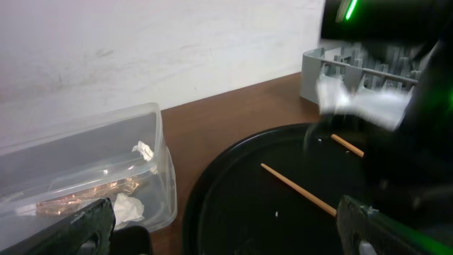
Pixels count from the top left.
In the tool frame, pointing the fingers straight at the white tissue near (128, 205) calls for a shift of 124mm to the left and 143mm down.
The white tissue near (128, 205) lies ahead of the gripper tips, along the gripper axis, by 146mm.
